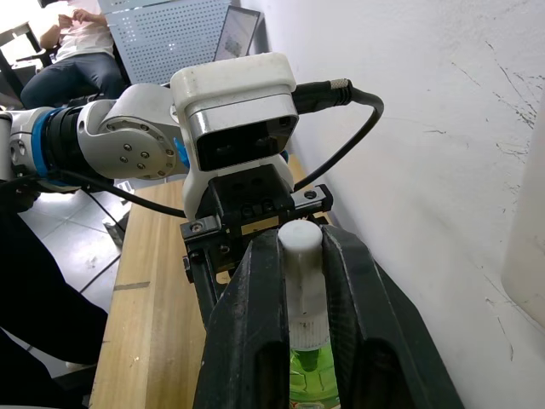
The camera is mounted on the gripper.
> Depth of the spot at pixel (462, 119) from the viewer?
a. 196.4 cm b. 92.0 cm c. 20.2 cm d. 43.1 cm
c
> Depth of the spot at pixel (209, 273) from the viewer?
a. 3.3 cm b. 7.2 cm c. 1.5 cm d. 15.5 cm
d
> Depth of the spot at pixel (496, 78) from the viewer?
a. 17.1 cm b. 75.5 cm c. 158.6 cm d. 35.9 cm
a
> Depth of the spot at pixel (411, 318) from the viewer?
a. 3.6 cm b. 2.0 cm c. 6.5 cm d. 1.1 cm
c
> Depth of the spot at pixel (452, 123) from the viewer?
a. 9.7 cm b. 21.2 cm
b
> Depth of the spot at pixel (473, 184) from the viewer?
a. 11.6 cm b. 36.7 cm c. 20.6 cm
c
